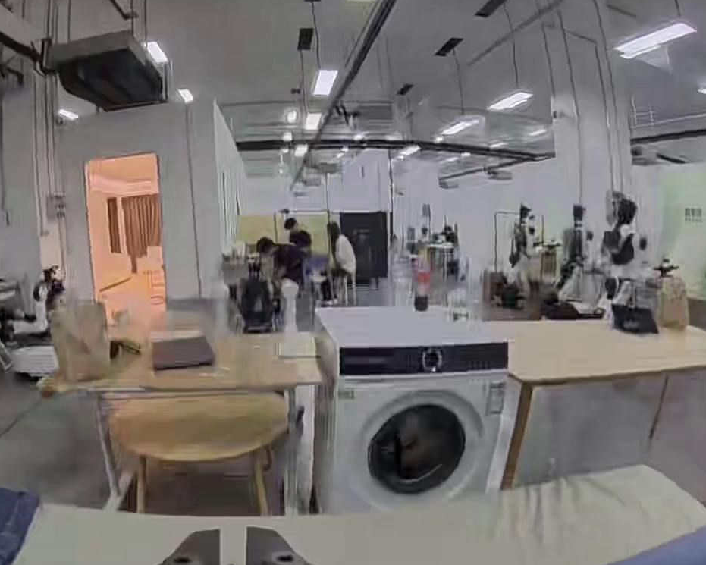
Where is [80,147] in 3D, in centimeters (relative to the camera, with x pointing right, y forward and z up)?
(-369.4, 512.9, 208.2)

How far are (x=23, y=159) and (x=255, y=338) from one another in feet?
16.509

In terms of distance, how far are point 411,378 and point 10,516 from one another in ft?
3.759

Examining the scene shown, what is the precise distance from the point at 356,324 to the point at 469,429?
529 mm

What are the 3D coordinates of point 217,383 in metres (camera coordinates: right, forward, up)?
(-0.412, 1.253, -0.310)

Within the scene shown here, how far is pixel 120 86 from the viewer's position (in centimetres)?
450.9

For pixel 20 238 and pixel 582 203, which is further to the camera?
pixel 582 203

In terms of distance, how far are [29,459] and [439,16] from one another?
8.763m

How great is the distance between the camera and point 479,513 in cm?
89.9

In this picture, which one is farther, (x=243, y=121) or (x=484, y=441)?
(x=243, y=121)

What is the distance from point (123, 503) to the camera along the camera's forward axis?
4.801 ft

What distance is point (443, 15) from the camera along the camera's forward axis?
23.505 ft

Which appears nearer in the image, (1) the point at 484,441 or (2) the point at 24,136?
(1) the point at 484,441

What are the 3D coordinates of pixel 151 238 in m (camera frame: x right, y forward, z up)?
(-2.914, 5.860, 0.713)

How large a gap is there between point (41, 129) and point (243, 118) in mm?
3973

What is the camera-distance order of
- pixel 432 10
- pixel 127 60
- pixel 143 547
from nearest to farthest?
pixel 143 547 → pixel 127 60 → pixel 432 10

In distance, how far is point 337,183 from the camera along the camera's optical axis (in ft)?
26.271

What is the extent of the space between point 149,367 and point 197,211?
15.768ft

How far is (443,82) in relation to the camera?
839.8cm

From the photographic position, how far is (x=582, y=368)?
143.8 cm

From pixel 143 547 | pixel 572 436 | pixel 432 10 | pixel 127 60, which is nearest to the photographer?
pixel 143 547

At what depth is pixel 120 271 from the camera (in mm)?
5737

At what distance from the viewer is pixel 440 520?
87.5 cm
